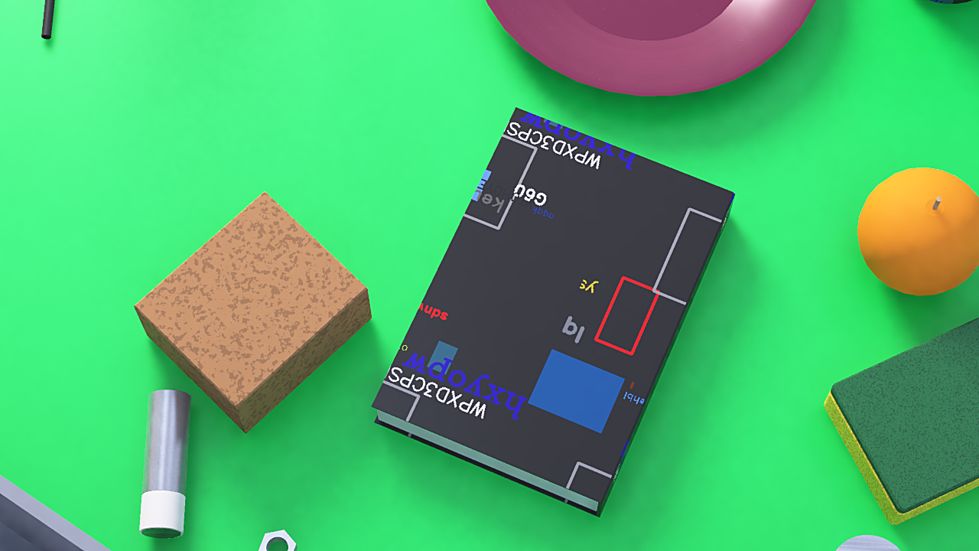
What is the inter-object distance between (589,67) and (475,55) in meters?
0.065

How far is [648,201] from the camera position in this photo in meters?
1.020

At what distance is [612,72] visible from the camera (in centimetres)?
106.0

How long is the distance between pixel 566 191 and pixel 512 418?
0.124 metres

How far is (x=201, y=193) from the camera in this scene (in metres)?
1.050

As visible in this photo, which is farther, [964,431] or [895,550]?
[964,431]

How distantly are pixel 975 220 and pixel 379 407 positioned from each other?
30.6 cm

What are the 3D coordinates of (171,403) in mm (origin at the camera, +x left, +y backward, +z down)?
(156, -985, 63)

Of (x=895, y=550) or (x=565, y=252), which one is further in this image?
(x=565, y=252)

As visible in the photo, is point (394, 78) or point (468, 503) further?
point (394, 78)

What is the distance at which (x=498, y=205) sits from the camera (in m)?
1.019

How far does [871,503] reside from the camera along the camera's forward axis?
3.239ft

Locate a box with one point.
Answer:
(255, 311)

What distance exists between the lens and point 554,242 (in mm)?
1011

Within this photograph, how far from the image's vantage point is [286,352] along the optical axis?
0.972 m

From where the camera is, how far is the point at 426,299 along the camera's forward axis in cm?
100.0

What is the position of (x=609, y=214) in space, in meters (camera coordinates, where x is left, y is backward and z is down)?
(-0.061, -1.017, -0.031)

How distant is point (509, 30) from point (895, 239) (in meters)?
0.233

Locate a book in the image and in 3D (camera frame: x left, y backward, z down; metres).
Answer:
(554, 311), at (-0.033, -0.998, 0.018)
